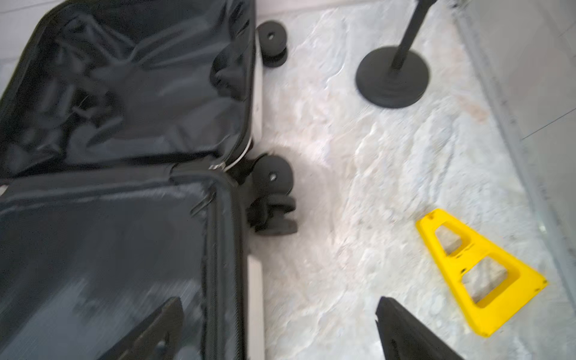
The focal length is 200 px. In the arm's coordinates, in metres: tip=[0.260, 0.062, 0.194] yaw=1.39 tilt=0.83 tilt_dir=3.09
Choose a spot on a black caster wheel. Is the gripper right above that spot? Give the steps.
Black caster wheel: at (273, 176)
Where the gripper would land: (300, 282)
Offset right in the picture ≈ -0.035 m
Offset up in the picture ≈ 0.130 m
Picture right, in the arm's axes = (cos(yaw), sin(yaw)) = (cos(1.39), sin(1.39)) = (0.180, 0.984)
Picture up, in the arm's axes = (-sin(yaw), cos(yaw)) = (-0.984, 0.180)
Move = offset right * picture right + offset up * picture up = -0.035 * (0.180, 0.984) + 0.130 * (-0.984, 0.180) = (-0.134, -0.011) m
Target = tip + move = (0.260, 0.062) + (-0.134, -0.011) = (0.126, 0.051) m
Length of the move = sqrt((-0.134)^2 + (-0.011)^2) = 0.134 m
Lined up (within 0.02 m)? 0.134 >= 0.02, so no
